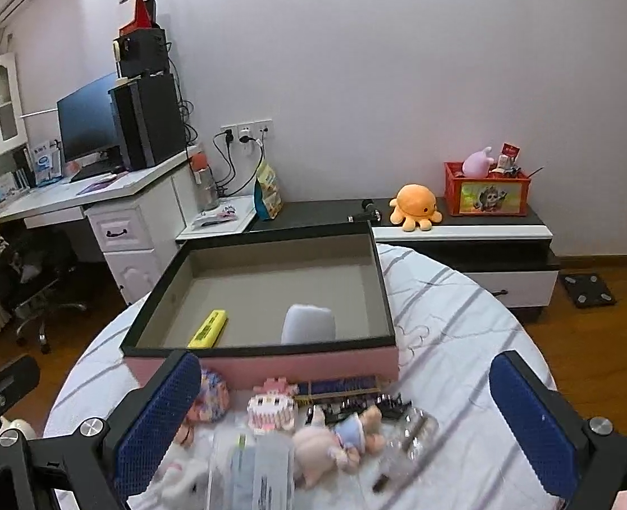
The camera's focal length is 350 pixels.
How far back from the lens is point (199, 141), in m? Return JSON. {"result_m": 1.51}
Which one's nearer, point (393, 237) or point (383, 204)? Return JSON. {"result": "point (393, 237)"}
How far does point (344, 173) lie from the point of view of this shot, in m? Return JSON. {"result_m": 1.47}
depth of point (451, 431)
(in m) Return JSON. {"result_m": 0.24}
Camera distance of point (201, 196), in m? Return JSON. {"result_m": 1.50}
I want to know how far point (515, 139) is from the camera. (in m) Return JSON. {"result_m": 1.24}
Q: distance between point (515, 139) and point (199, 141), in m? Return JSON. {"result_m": 1.42}
